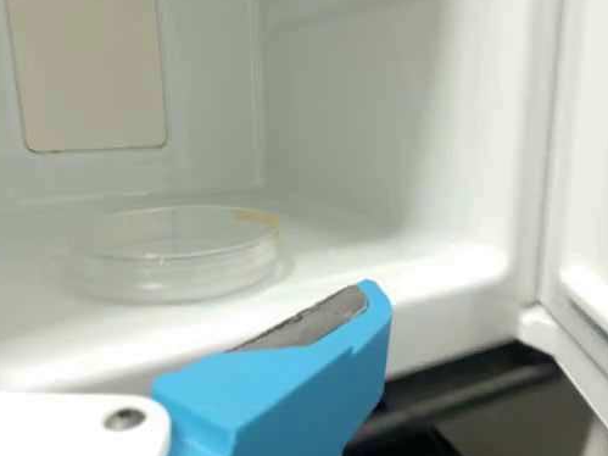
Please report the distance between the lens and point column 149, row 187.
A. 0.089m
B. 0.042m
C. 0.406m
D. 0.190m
C
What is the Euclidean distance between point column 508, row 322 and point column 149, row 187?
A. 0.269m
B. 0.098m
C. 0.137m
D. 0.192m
A
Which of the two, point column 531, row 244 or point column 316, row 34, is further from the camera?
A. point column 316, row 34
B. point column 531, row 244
A
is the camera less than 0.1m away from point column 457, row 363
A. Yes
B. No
B
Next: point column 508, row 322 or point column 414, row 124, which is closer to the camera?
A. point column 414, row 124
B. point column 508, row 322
B
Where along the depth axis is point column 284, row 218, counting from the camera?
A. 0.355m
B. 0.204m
A
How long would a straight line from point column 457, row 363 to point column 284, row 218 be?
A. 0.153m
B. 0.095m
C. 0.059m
A
